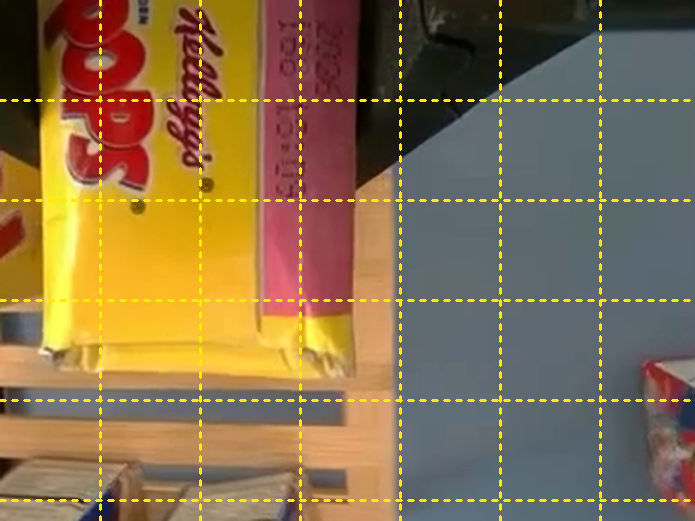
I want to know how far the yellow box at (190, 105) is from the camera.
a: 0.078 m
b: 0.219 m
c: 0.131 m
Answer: a
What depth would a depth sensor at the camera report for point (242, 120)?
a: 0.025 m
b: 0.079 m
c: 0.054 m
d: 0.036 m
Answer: b
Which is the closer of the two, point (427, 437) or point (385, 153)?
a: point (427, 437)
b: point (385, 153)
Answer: b
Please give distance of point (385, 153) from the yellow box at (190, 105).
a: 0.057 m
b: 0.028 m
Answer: b
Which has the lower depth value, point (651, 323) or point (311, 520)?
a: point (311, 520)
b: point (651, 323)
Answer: a
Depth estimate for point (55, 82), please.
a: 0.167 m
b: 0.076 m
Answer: b
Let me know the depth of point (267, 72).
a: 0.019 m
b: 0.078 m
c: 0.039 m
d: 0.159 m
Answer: b
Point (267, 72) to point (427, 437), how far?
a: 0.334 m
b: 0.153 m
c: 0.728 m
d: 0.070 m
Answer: a
